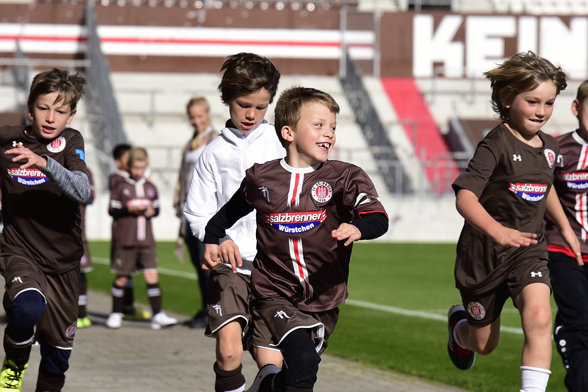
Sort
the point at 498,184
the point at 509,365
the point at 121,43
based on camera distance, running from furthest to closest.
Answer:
the point at 121,43, the point at 509,365, the point at 498,184

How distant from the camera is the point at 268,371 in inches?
349

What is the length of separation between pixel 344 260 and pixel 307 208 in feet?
1.16

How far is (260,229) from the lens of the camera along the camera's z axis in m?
9.37

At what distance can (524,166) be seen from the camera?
411 inches

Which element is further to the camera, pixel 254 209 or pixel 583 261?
pixel 583 261

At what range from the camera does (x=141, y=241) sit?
76.4ft

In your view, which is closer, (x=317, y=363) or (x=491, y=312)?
(x=317, y=363)

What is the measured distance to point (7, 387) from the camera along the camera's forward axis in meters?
10.8

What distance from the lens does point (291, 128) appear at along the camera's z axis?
923cm

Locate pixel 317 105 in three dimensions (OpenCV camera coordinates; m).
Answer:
(0.11, -0.43, 9.13)

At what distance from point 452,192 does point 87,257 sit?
115 feet

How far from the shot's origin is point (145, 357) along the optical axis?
1808cm

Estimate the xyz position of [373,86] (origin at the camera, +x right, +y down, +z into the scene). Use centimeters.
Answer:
(279, -386, 6858)

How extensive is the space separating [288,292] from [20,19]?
186 feet

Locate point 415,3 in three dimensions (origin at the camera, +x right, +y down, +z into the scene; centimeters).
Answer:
(442, -701, 7107)

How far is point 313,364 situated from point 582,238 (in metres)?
3.95

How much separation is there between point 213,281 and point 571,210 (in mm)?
3249

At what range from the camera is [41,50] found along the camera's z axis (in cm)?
6476

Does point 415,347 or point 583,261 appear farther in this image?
point 415,347

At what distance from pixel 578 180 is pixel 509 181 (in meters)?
1.94

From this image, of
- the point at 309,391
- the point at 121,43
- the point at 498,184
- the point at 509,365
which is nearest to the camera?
the point at 309,391

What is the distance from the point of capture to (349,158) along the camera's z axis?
61406 mm
